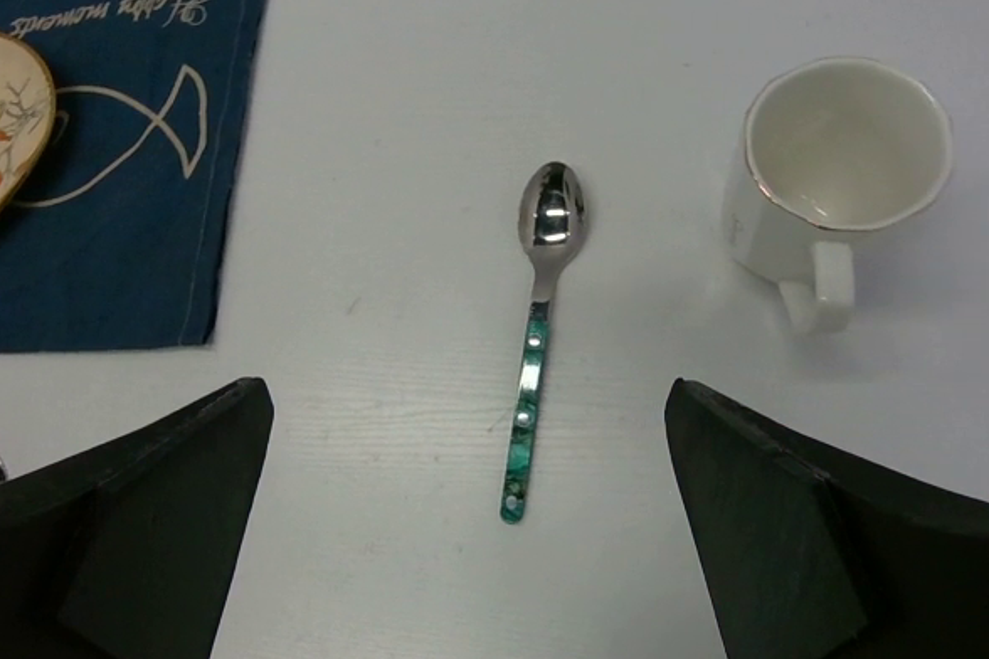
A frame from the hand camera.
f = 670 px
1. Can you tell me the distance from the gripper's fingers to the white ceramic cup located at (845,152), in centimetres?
27.3 cm.
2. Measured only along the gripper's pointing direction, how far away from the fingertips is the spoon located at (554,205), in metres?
0.219 m.
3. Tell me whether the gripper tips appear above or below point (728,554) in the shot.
Above.
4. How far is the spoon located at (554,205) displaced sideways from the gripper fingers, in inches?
Right by 2.1 in.
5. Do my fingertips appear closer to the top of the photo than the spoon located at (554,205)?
No.
